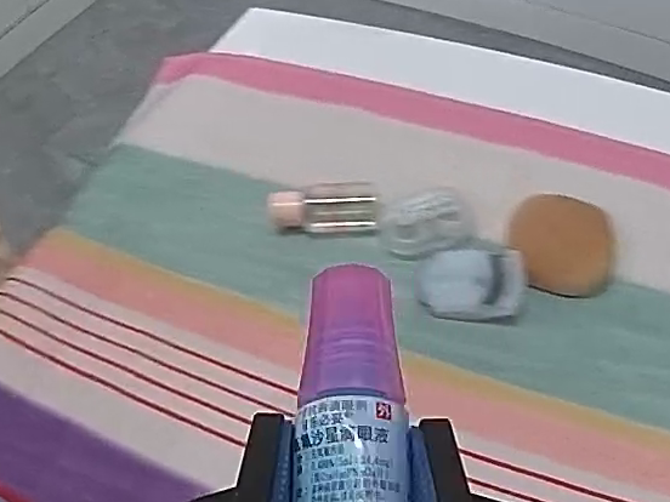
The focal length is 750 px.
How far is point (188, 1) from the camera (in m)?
1.50
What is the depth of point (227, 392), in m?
0.38
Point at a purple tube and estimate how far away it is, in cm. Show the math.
Position in the image: (352, 455)
Opposite edges: (294, 429), (407, 429)
Apparent size = 407 - 294 = 113 px
True size ≈ 1.7 cm
Distance = focal length × true size / apparent size = 750 × 1.7 / 113 = 11.3 cm
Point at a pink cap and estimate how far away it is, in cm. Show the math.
Position in the image: (352, 329)
Opposite edges: (307, 335), (394, 333)
Apparent size = √((394 - 307)² + (335 - 333)²) = 87 px
True size ≈ 1.5 cm
Distance = focal length × true size / apparent size = 750 × 1.5 / 87 = 12.9 cm
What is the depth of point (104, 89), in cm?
133.5
